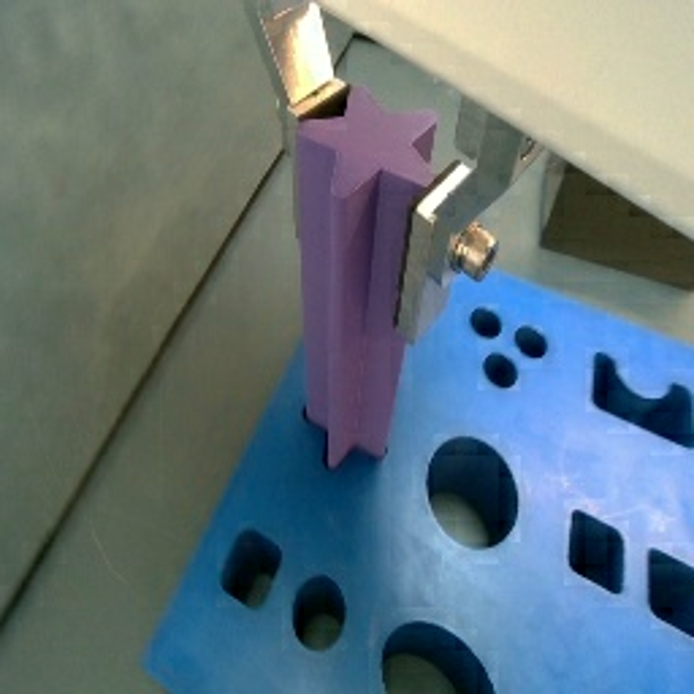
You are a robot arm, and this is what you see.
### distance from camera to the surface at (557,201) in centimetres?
Roughly 32.8 centimeters from the viewpoint.

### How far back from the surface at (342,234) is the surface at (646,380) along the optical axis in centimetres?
Depth difference is 10.9 centimeters.

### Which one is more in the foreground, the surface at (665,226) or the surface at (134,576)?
It's the surface at (134,576).

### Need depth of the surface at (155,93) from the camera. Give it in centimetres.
I'd estimate 31.2 centimeters.

